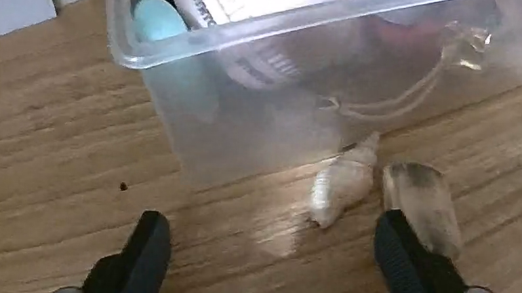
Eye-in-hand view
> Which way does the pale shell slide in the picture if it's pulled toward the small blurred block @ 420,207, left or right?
right
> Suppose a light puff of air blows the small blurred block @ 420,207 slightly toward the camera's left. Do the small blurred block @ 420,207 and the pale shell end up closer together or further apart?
closer together
